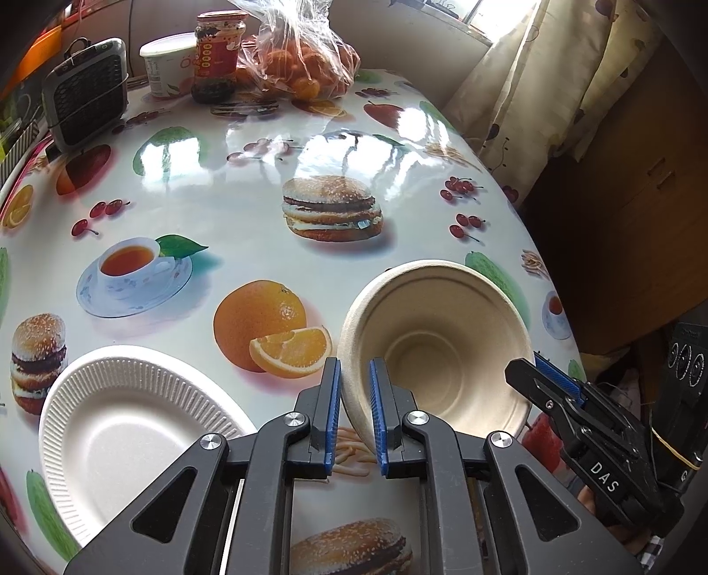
Point to the tan bowl.
(436, 350)
Find the tabletop. Give the pixel, then the depth in cm.
(248, 186), 21.9 cm
Depth check: which is nearer the camera, point (298, 73) or point (200, 309)?
Comparing point (298, 73) and point (200, 309), the smaller distance from the camera belongs to point (200, 309).
Camera-to-point (135, 239) range? Use cm.
The z-distance from the camera to point (135, 239) is 16.4 cm.
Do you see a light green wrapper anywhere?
no
